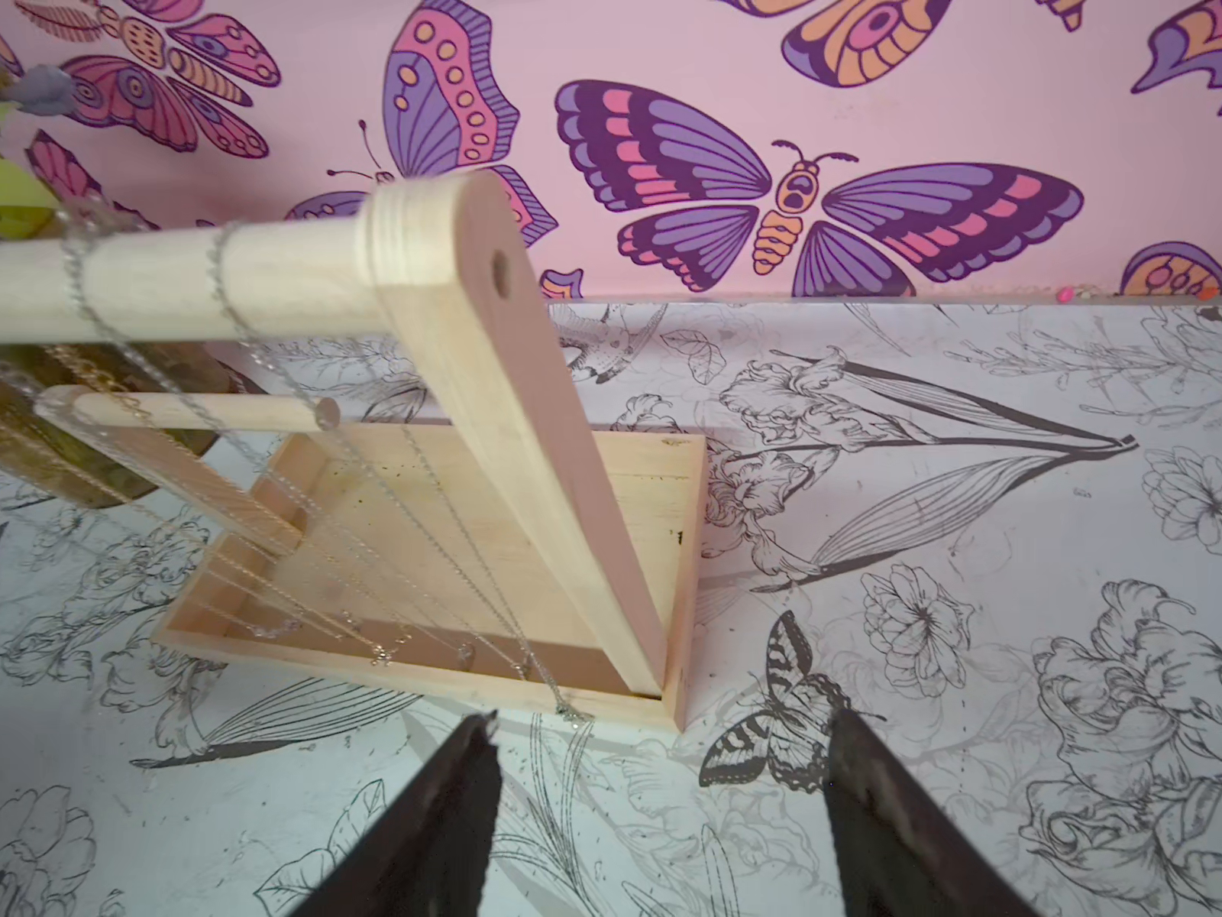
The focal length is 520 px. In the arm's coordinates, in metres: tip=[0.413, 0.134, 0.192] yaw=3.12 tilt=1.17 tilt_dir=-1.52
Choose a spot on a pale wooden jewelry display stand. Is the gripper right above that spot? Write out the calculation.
Pale wooden jewelry display stand: pixel (575, 504)
Where the gripper would land: (722, 846)
Error right in the image ≈ -0.018 m
Error up in the image ≈ 0.045 m
Image right, in the arm's axes = (cos(yaw), sin(yaw)) = (cos(3.12), sin(3.12)) = (-1.000, 0.022)
Image up, in the arm's axes = (-sin(yaw), cos(yaw)) = (-0.022, -1.000)
Move = error right · image right + error up · image up = -0.018 · (-1.000, 0.022) + 0.045 · (-0.022, -1.000) = (0.017, -0.045) m
Target = tip + move = (0.413, 0.134) + (0.017, -0.045) = (0.430, 0.089) m
Distance to move = √(0.017² + (-0.045)²) = 0.048 m
Lined up (within 0.02 m)? 0.048 ≥ 0.02, so no
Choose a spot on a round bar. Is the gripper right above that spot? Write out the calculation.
Round bar: pixel (300, 291)
Where the gripper would land: (722, 846)
Error right in the image ≈ -0.045 m
Error up in the image ≈ 0.044 m
Image right, in the arm's axes = (cos(yaw), sin(yaw)) = (cos(3.12), sin(3.12)) = (-1.000, 0.022)
Image up, in the arm's axes = (-sin(yaw), cos(yaw)) = (-0.022, -1.000)
Move = error right · image right + error up · image up = -0.045 · (-1.000, 0.022) + 0.044 · (-0.022, -1.000) = (0.044, -0.045) m
Target = tip + move = (0.413, 0.134) + (0.044, -0.045) = (0.457, 0.089) m
Distance to move = √(0.044² + (-0.045)²) = 0.063 m
Lined up (within 0.02 m)? 0.063 ≥ 0.02, so no
